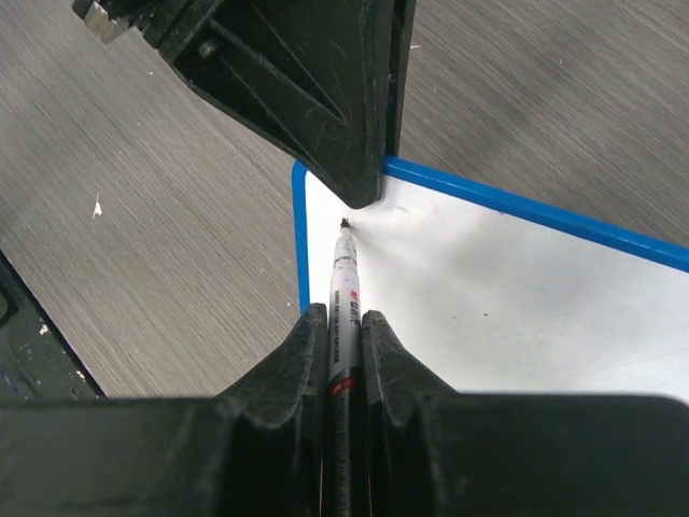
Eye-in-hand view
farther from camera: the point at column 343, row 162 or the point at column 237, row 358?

the point at column 237, row 358

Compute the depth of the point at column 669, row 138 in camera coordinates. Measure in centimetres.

30.3 cm

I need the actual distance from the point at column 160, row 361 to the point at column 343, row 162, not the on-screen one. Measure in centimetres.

29.8 cm

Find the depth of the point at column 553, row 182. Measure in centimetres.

31.9 cm

